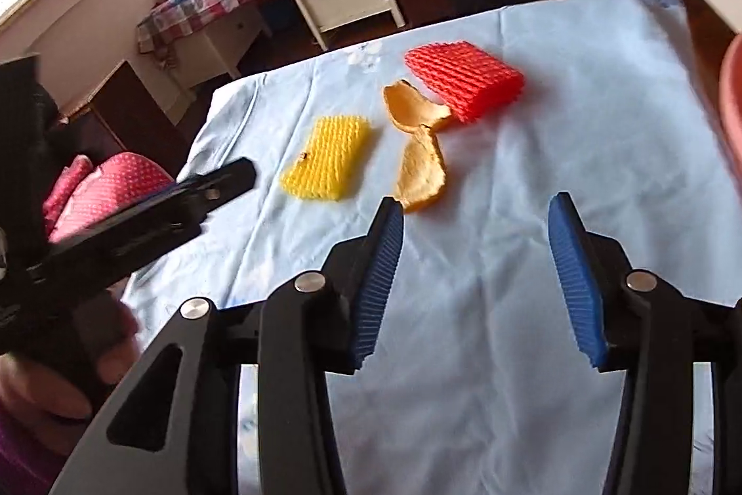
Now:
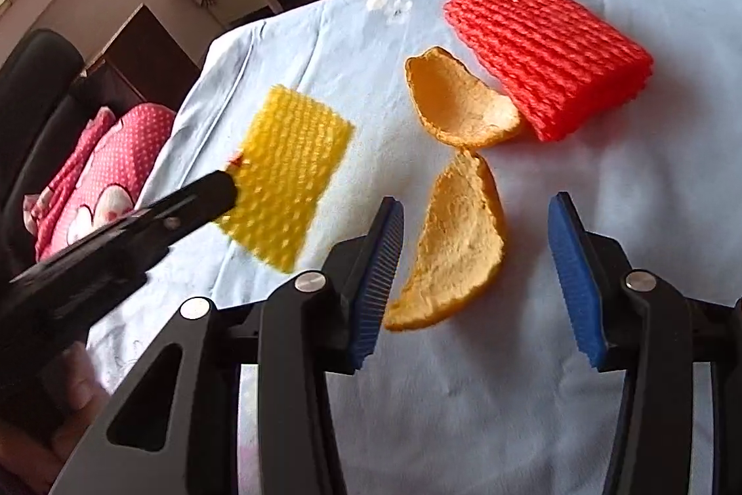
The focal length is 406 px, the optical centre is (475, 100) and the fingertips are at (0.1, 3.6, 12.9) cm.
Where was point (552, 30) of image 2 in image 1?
[467, 65]
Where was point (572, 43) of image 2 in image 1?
[477, 71]
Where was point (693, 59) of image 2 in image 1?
[554, 77]
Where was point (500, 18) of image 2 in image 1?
[438, 61]
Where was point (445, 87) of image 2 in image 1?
[407, 103]
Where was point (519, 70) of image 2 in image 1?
[448, 86]
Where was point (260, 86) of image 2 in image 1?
[267, 119]
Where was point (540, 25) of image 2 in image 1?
[460, 63]
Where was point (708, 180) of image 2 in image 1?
[558, 135]
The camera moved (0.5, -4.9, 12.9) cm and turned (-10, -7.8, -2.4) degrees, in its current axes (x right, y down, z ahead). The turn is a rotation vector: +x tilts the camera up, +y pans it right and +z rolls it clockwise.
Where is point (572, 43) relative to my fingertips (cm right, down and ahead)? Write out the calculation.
Same point in image 1: (477, 71)
Lens distortion: small
Corrected for the turn = (477, 71) rotated by (10, 7.8, 2.4) degrees = (536, -1)
Disparity in y = -1 - 43 = -44 px
Pixels from centre = -1 - 100 = -101 px
Depth = (focal length * move down - pixels from centre * move ahead) / disparity = (406 * (-4.9) - (-101) * 12.9) / (-44) = (-1989.4 - (-1302.9)) / (-44) = -686.5 / (-44) = 15.6 cm
Right of the camera ~ 3.9 cm
Down from the camera ~ -2.3 cm
Offset = (right, down, depth) - fingertips = (3.9, -2.3, 15.6) - (0.1, 3.6, 12.9) = (3.8, -5.9, 2.7) cm
Would closing now pinch that exact spot? no
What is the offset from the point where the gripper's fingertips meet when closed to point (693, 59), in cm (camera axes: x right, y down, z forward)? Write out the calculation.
Same point in image 1: (554, 77)
Lens distortion: too large to triangulate
Depth by eye ~ 16.7 cm
Right of the camera ~ 10.0 cm
Down from the camera ~ -1.9 cm
Offset = (right, down, depth) - fingertips = (10.0, -1.9, 16.7) - (0.1, 3.6, 12.9) = (9.9, -5.5, 3.8) cm
Would closing now pinch that exact spot? no
